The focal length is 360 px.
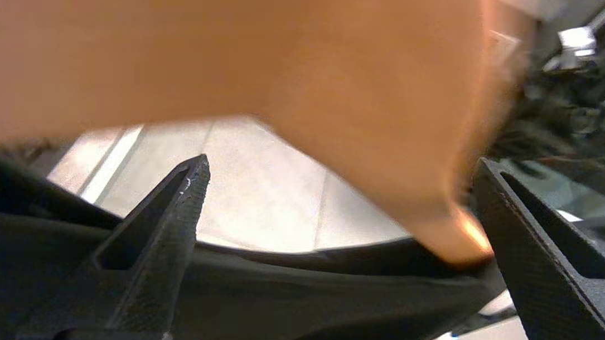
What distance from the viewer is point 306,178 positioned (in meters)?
1.760

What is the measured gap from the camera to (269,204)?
158.3 cm

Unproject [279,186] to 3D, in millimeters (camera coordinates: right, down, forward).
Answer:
(-105, 75, 1665)

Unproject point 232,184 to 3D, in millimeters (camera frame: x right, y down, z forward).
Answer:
(-302, 61, 1571)

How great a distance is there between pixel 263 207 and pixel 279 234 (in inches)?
5.48

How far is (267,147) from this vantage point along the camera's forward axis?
1.776 m

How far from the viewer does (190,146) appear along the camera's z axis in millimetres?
1589

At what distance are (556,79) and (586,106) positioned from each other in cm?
5.8

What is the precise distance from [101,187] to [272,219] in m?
0.673

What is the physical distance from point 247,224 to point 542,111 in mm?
1170

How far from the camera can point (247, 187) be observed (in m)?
1.591

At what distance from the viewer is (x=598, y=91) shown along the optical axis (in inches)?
18.47

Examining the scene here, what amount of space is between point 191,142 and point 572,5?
5.028ft

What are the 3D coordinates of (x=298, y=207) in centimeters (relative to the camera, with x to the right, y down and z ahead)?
(-2.1, 16.9, 163.6)

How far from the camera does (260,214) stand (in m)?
1.534

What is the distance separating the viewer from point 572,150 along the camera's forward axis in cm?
53.3

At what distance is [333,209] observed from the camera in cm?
171.4
